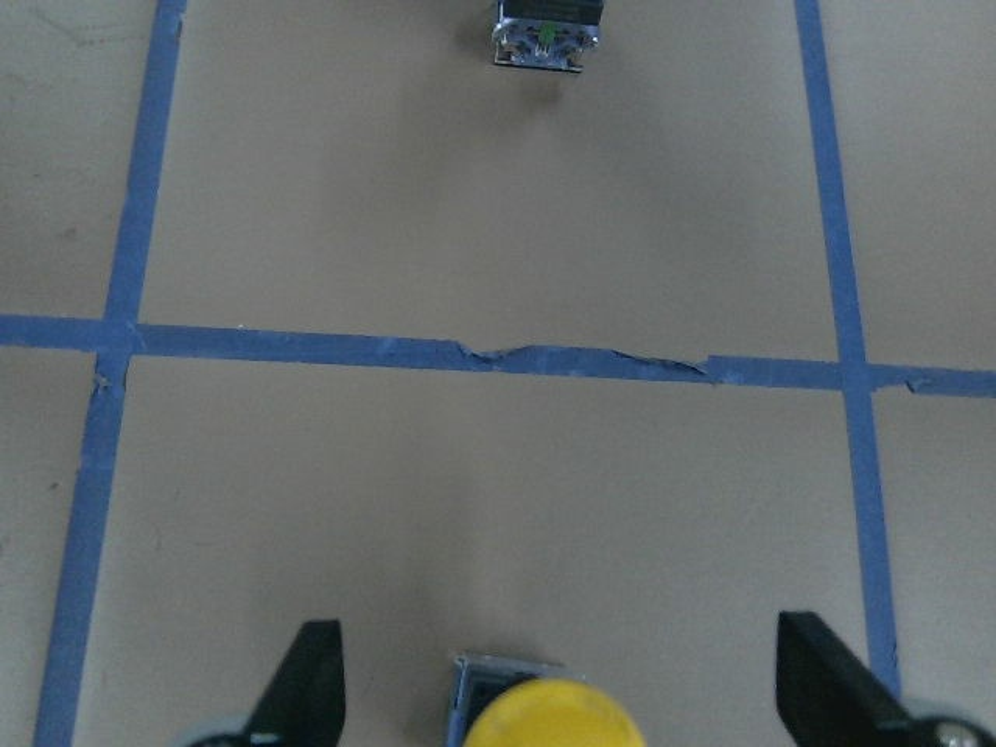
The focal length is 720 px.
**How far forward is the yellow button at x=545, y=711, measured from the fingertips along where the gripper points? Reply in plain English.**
To be level with the yellow button at x=545, y=711, the gripper must still advance 0.023 meters.

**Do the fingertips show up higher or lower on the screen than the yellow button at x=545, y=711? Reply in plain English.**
In the picture, the fingertips appear higher than the yellow button at x=545, y=711.

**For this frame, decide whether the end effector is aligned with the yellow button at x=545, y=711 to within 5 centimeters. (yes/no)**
Yes.

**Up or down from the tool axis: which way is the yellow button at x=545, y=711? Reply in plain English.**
For pointing at the yellow button at x=545, y=711, the required vertical shift in the tool frame is down.

